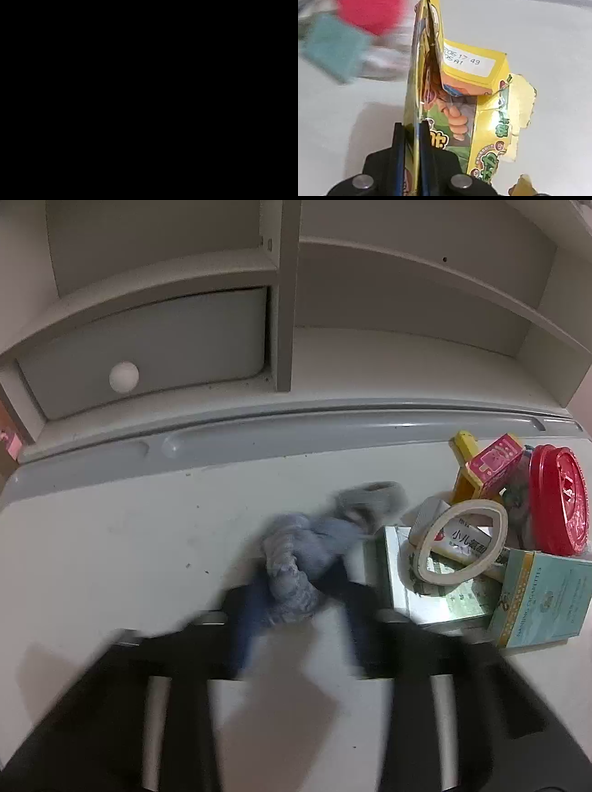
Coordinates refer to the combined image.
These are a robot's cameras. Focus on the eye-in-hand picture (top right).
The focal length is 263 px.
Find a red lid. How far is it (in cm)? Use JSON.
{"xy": [368, 2], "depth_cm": 28.9}
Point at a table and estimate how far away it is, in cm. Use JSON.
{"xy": [580, 87], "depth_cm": 22.1}
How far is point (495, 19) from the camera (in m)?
0.31
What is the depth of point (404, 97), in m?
0.25
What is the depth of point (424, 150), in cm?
9.5
